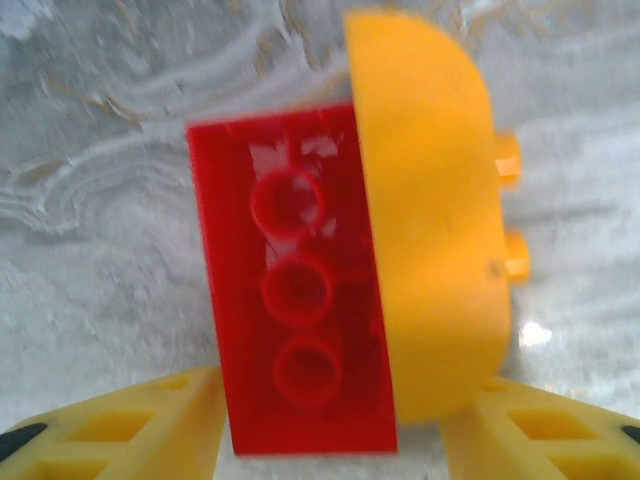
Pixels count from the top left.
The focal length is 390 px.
In pixel coordinates, is x of the red lego at <295, 320> minus x of the rounded orange lego at <430, 220> positive or negative?
negative
If the gripper were directly over the red lego at <295, 320> but should be over the rounded orange lego at <430, 220>, which way should it shift to correct the error, right or left?
right
